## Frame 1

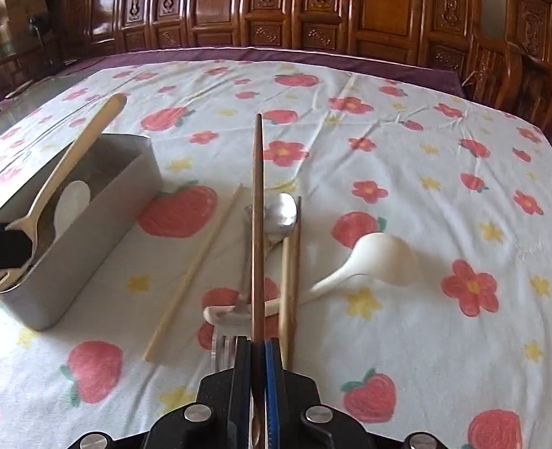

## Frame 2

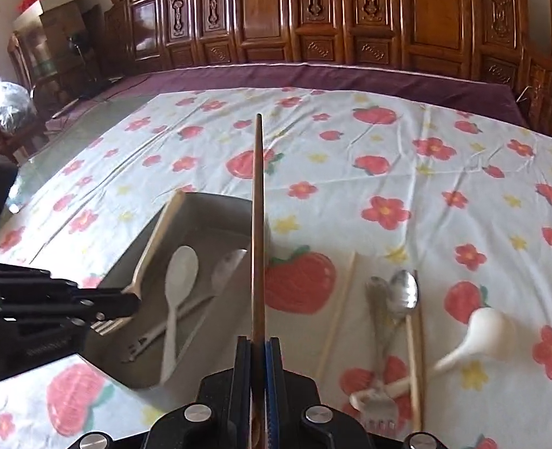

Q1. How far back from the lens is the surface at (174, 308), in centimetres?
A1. ~30.3 cm.

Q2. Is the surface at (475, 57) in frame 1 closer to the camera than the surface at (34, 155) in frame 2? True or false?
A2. False.

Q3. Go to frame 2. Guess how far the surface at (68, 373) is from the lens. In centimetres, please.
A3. ~26.6 cm.

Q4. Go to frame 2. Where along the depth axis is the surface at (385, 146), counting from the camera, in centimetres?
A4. ~47.9 cm.

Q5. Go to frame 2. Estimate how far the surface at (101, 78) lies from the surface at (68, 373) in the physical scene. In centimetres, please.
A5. ~192.9 cm.

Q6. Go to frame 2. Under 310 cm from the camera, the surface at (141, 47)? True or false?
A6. True.

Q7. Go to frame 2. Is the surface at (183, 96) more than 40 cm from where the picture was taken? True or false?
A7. True.

